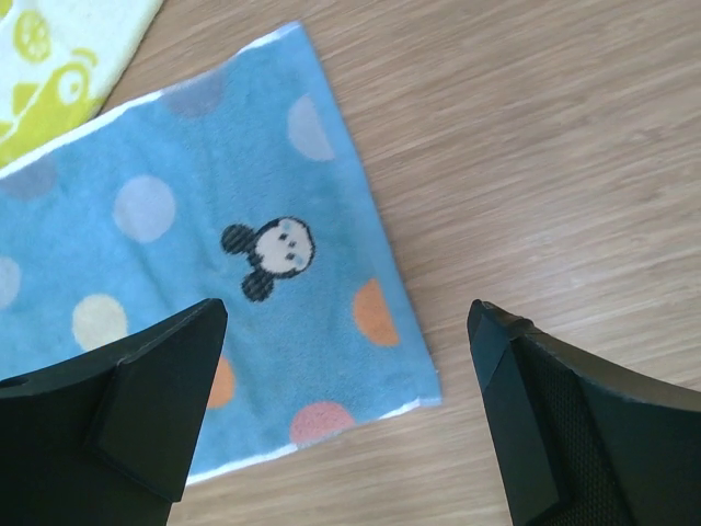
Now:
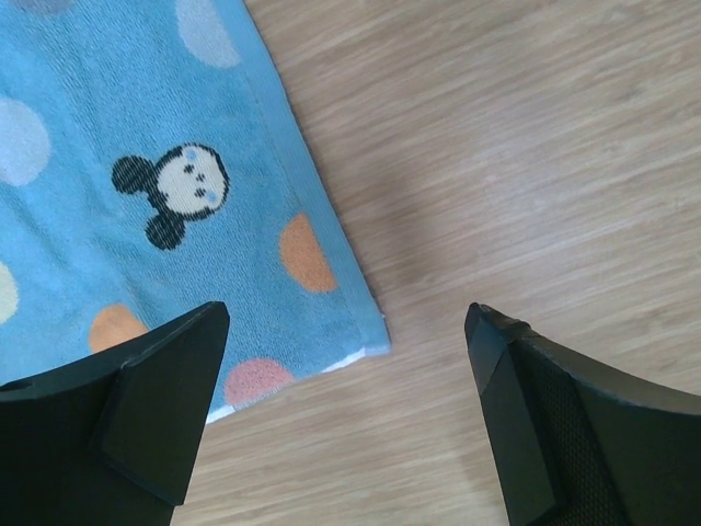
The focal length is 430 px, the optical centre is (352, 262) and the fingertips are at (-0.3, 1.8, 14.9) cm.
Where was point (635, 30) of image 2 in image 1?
[653, 148]
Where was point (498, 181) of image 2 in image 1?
[541, 261]
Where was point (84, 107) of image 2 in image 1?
[207, 185]
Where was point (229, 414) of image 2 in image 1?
[291, 452]
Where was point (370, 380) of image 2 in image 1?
[423, 429]
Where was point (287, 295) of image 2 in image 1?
[355, 347]
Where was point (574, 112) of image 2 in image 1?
[604, 208]
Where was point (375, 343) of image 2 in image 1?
[429, 395]
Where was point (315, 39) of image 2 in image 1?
[394, 143]
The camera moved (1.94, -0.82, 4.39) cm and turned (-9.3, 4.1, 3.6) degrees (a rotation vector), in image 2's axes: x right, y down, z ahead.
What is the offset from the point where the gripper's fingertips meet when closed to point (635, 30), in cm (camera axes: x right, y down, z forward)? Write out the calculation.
Same point in image 1: (653, 148)
Lens distortion: small
Corrected for the turn = (653, 148) rotated by (9.3, -4.1, -3.6) degrees = (616, 58)
Disparity in y = 58 - 30 = 28 px
Pixels from centre = 58 - 262 = -204 px
Depth = (focal length · move down - pixels from centre · move ahead) / disparity = (430 · (-0.82) - (-204) · 4.39) / 28 = (-352.6 - (-895.56)) / 28 = 542.96 / 28 = 19.4 cm
Right of the camera ≈ 13.0 cm
Down from the camera ≈ -10.6 cm
From the fingertips = (right, down, depth) - fingertips = (13.0, -10.6, 19.4) - (-0.3, 1.8, 14.9) = (13.3, -12.4, 4.5) cm
If I closed now, would that point be between the fingertips? no
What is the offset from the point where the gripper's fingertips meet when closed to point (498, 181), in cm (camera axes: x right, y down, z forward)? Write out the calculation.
Same point in image 1: (541, 261)
Lens distortion: small
Corrected for the turn = (541, 261) rotated by (9.3, -4.1, -3.6) degrees = (505, 181)
Disparity in x = 505 - 498 = 7 px, too small to triangulate
Depth by eye ≈ 20.7 cm
Right of the camera = (x - centre x) · depth / focal length = (498 - 352) · 20.7 / 430 = 7.0 cm
Down from the camera = (y - centre y) · depth / focal length = (181 - 262) · 20.7 / 430 = -3.9 cm
From the fingertips = (right, down, depth) - fingertips = (7.0, -3.9, 20.7) - (-0.3, 1.8, 14.9) = (7.3, -5.7, 5.8) cm
If I closed now, would that point be between the fingertips? no
